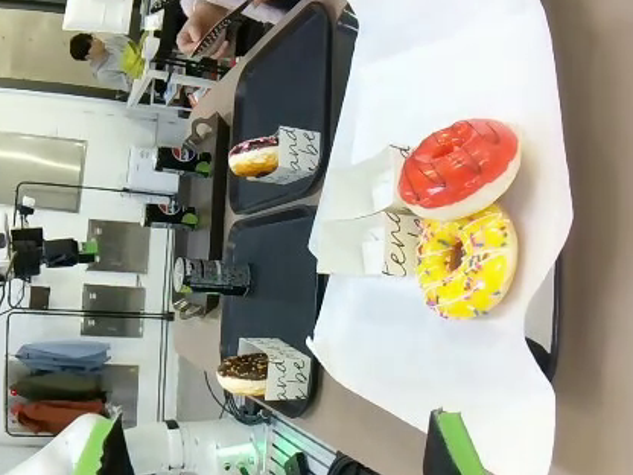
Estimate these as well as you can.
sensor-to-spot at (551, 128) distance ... 0.3 m
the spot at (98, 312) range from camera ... 4.1 m
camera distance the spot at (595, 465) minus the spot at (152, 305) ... -4.0 m
